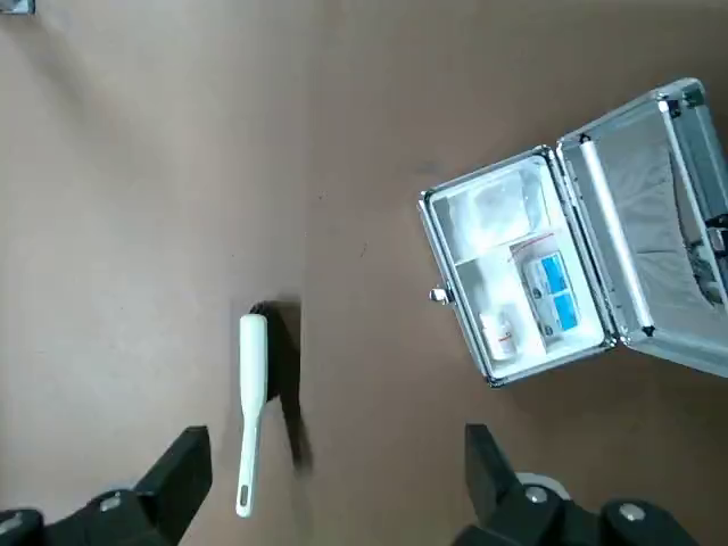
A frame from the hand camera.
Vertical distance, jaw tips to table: 19.2 inches
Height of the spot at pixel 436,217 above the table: 3.8 inches
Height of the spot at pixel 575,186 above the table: 4.0 inches
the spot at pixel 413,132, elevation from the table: 0.0 inches
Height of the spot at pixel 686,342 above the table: 7.1 inches
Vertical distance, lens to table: 25.0 inches
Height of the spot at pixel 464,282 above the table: 3.4 inches
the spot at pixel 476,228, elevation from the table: 3.6 inches
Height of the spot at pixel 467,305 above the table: 3.8 inches
